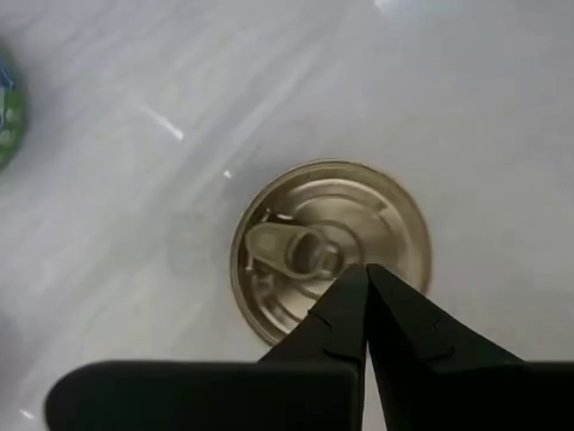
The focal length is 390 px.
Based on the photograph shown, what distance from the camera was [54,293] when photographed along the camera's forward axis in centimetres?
19.2

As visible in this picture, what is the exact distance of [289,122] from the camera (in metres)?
0.195

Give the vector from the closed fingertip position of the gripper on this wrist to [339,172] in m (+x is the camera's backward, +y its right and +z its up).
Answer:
(-0.048, 0.000, 0.037)

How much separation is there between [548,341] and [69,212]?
0.271m

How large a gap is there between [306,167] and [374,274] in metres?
0.070

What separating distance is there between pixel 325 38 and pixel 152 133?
0.317ft

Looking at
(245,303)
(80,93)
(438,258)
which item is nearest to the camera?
(245,303)

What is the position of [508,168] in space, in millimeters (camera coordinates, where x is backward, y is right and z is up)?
(-206, 125, 27)

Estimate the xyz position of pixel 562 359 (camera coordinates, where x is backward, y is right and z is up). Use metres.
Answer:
(-0.218, 0.169, -0.088)

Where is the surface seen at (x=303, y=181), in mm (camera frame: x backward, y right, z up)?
(-155, 7, 14)

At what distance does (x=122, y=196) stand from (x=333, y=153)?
0.341ft

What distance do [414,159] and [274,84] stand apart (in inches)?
3.24

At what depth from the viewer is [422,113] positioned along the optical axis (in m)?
0.200

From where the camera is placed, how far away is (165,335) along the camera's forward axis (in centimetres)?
19.8

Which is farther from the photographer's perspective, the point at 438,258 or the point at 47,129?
the point at 438,258

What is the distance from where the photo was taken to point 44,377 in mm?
195

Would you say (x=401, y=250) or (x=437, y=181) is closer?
(x=401, y=250)

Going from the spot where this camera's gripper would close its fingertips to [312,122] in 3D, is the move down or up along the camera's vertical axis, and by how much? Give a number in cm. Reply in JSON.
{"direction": "up", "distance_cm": 6.7}

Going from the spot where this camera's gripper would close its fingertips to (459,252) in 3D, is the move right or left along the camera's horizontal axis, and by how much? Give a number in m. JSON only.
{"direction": "right", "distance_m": 0.075}

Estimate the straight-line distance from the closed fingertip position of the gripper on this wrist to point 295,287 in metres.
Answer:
0.055

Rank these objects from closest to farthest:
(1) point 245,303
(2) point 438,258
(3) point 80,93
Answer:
(1) point 245,303
(3) point 80,93
(2) point 438,258

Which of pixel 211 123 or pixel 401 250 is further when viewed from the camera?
pixel 211 123

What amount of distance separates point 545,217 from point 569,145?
1.73 inches

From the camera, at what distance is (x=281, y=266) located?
158 mm

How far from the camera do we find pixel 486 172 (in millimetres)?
206

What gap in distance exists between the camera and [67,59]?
0.185 m

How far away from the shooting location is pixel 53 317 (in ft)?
0.634
